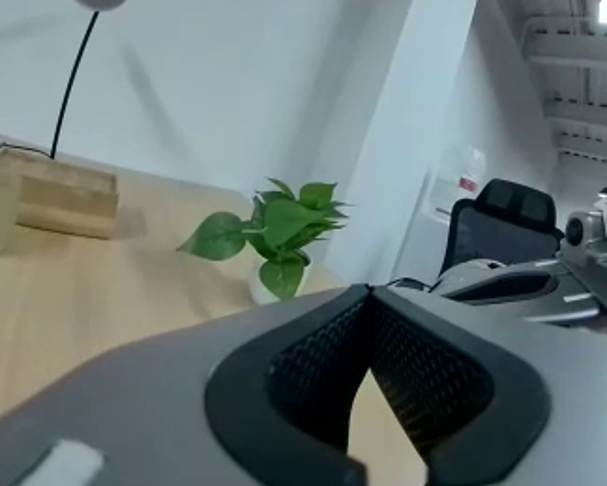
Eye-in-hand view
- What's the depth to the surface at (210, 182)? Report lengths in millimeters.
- about 995 mm
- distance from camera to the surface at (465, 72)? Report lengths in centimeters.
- about 155.3 cm
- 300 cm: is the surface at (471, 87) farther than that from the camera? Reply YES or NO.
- NO
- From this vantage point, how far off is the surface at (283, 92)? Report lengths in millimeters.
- about 972 mm
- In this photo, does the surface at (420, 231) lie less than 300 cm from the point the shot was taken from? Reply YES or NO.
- YES
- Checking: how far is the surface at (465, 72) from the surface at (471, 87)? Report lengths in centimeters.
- about 16.7 cm
